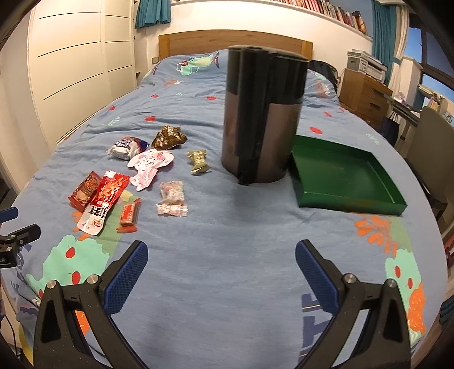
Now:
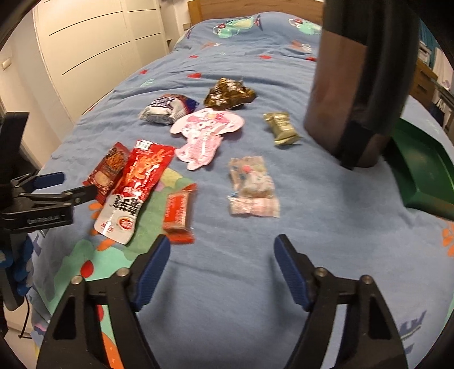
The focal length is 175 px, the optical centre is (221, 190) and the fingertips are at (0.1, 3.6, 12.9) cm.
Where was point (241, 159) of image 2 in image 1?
[167, 183]
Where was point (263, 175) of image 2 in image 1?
[177, 191]
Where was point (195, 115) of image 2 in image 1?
[144, 154]
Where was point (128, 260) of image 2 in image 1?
[99, 245]
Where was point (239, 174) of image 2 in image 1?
[164, 192]
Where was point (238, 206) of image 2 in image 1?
[161, 209]
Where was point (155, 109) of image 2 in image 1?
[118, 148]
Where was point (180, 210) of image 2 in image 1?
[130, 212]
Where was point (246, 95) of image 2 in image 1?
[180, 139]
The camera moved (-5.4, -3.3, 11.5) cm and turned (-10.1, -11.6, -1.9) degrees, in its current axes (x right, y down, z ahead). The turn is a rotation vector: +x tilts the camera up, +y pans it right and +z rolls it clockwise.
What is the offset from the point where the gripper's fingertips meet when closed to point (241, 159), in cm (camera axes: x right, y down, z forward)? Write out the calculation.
Same point in image 1: (167, 183)
Lens distortion: too large to triangulate
Estimated depth ≈ 18.3 cm
Right of the camera = (x - centre x) * depth / focal length = (241 - 221) * 18.3 / 175 = 2.1 cm
Down from the camera = (y - centre y) * depth / focal length = (159 - 190) * 18.3 / 175 = -3.2 cm
From the fingertips = (right, down, depth) - fingertips = (2.1, -3.2, 18.3) - (0.1, 3.6, 12.9) = (2.0, -6.8, 5.4) cm
Is that point where the fingertips would close? no
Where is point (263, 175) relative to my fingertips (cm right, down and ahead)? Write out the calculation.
Same point in image 1: (177, 191)
Lens distortion: small
With the camera's turn undone = (177, 191) rotated by (10.1, 11.6, 1.9) degrees = (214, 159)
Parallax in x = 214 - 263 = -49 px
Pixels from centre = 214 - 221 = -7 px
Depth = (focal length * move right - pixels from centre * move ahead) / parallax = (175 * (-5.4) - (-7) * 11.5) / (-49) = (-945 - (-80.5)) / (-49) = -864.5 / (-49) = 17.6 cm
Right of the camera = (x - centre x) * depth / focal length = (263 - 221) * 17.6 / 175 = 4.2 cm
Down from the camera = (y - centre y) * depth / focal length = (175 - 190) * 17.6 / 175 = -1.5 cm
From the fingertips = (right, down, depth) - fingertips = (4.2, -1.5, 17.6) - (0.1, 3.6, 12.9) = (4.1, -5.1, 4.7) cm
Is that point where the fingertips would close? no
